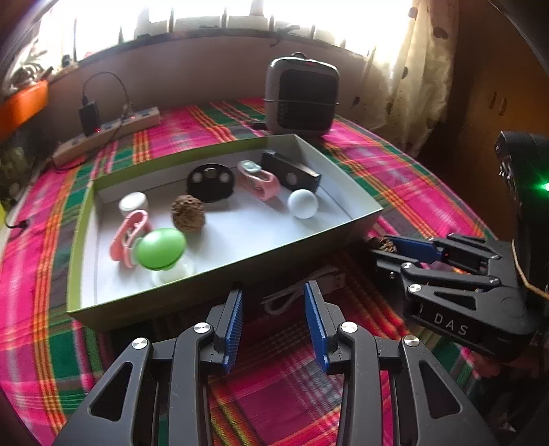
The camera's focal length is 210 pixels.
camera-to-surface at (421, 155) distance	30 inches
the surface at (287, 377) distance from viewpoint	4 inches
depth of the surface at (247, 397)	4 inches
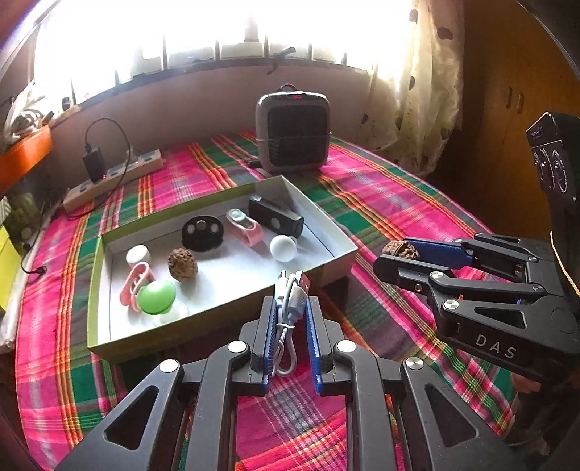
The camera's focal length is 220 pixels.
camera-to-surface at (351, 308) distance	7 inches
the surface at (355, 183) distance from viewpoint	14 inches
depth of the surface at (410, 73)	20 inches
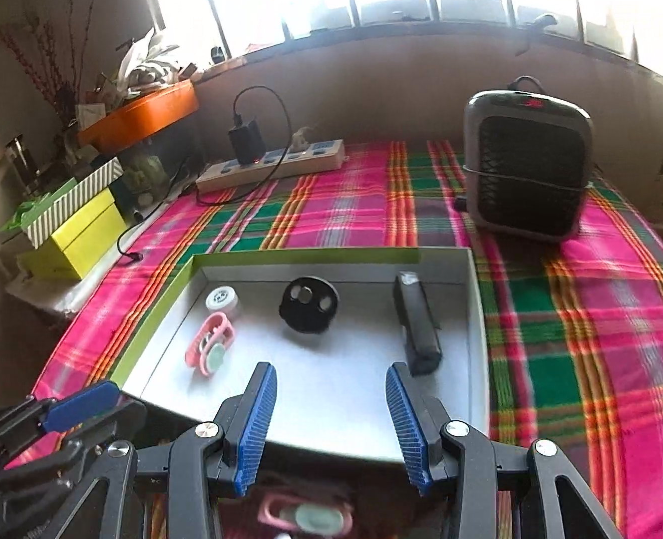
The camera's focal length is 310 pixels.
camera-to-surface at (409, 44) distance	16 inches
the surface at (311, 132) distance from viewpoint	20 inches
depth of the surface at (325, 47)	18 inches
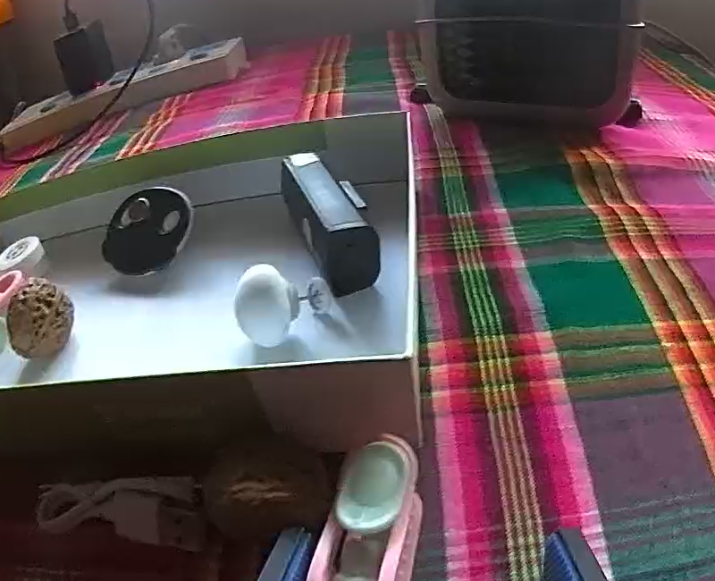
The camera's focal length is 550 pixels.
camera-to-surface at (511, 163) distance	10 inches
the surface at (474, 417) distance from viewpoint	6 inches
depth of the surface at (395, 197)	9 inches
